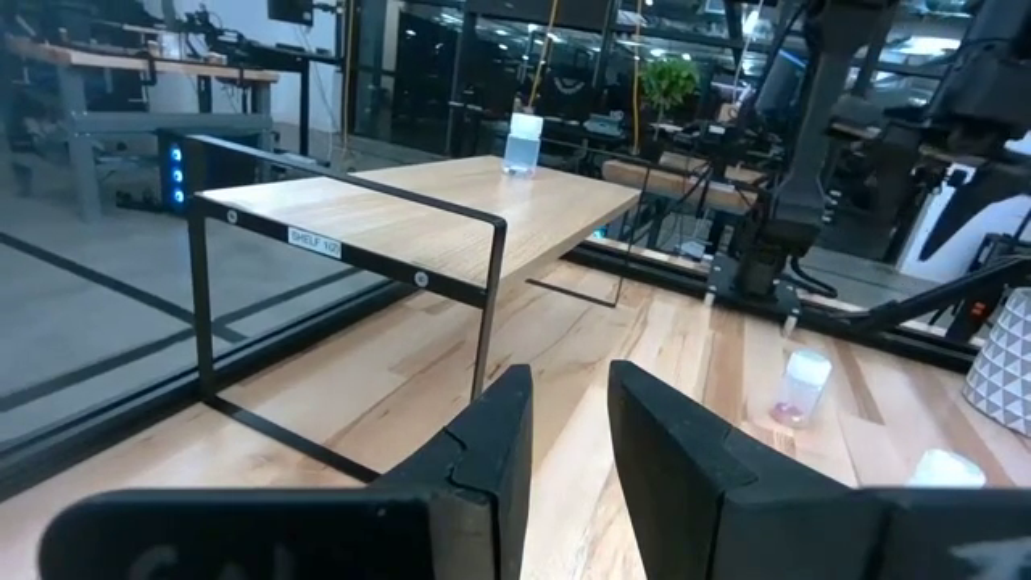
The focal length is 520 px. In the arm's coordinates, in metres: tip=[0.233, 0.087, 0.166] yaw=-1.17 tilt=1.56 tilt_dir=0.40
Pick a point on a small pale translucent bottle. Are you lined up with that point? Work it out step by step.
Small pale translucent bottle: pixel (807, 372)
Spot straight below the gripper: below the picture
Offset right in the picture ≈ 0.262 m
Offset up in the picture ≈ 0.301 m
Picture right, in the arm's axes = (cos(yaw), sin(yaw)) = (cos(-1.17), sin(-1.17)) = (0.390, -0.921)
Picture up, in the arm's axes = (-sin(yaw), cos(yaw)) = (0.921, 0.390)
Move = offset right × picture right + offset up × picture up = 0.262 × (0.390, -0.921) + 0.301 × (0.921, 0.390) = (0.379, -0.124) m
Goal = tip + move = (0.233, 0.087) + (0.379, -0.124) = (0.612, -0.037) m
Length of the move = √(0.379² + (-0.124)²) = 0.399 m
Lined up (within 0.02 m)? 0.399 ≥ 0.02, so no
